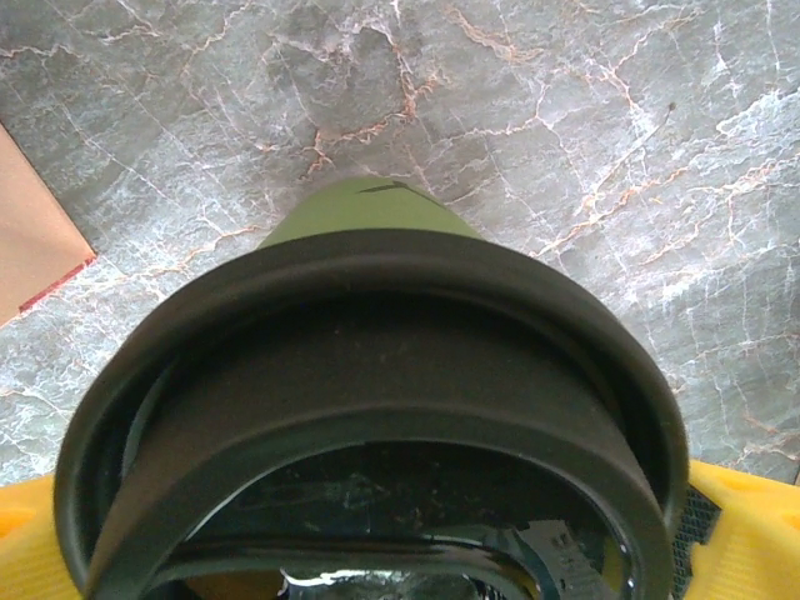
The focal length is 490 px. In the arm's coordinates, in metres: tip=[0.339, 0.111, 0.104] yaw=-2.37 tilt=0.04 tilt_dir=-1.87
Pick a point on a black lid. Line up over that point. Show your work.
Black lid: at (375, 413)
Spot straight below the gripper: (397, 289)
Offset right in the image ≈ -0.004 m
Offset up in the image ≈ 0.036 m (as if seen from straight overhead; perspective puts the point's pixel below the landing spot)
Image right, in the arm's axes = (cos(yaw), sin(yaw)) = (cos(-2.37), sin(-2.37)) = (-0.717, -0.697)
Image up, in the arm's axes = (-sin(yaw), cos(yaw)) = (0.697, -0.717)
Move = offset right * image right + offset up * image up = -0.004 * (-0.717, -0.697) + 0.036 * (0.697, -0.717) = (0.028, -0.023) m
New position = tip + move = (0.339, 0.111) + (0.028, -0.023) = (0.367, 0.088) m
Distance to move = sqrt(0.028^2 + (-0.023)^2) = 0.036 m
Lined up before the move (within 0.02 m)? 0.036 >= 0.02, so no
